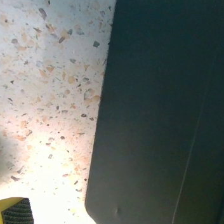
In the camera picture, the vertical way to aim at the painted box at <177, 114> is up.
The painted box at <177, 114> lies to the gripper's right.
